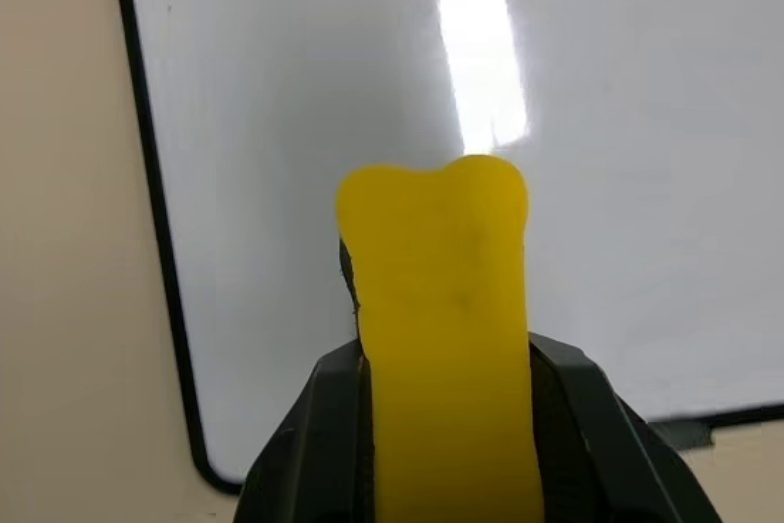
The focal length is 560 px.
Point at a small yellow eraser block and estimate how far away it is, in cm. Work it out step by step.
Position in the image: (433, 238)
Edges: (370, 372), (529, 363)
Apparent size = √((529 - 370)² + (372 - 363)²) = 159 px
Physical size ≈ 2.2 cm
Distance = focal length × physical size / apparent size = 560 × 2.2 / 159 = 7.7 cm
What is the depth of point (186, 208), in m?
0.17
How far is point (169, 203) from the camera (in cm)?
17.0
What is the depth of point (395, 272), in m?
0.08
